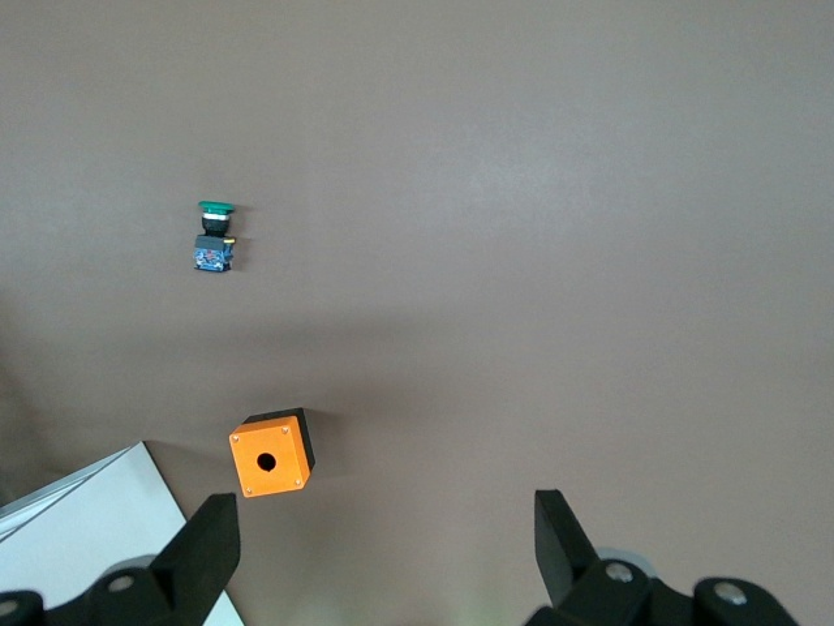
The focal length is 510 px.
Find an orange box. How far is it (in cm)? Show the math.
Location: (270, 444)
Edge pixels: (235, 461), (310, 445)
Apparent size = √((310 - 235)² + (461 - 445)²) = 77 px
Actual size ≈ 8.6 cm
Depth = focal length · actual size / apparent size = 510 · 8.6 / 77 = 57.0 cm
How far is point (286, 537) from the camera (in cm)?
65.5
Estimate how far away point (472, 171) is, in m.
0.579
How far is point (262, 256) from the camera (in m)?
0.599
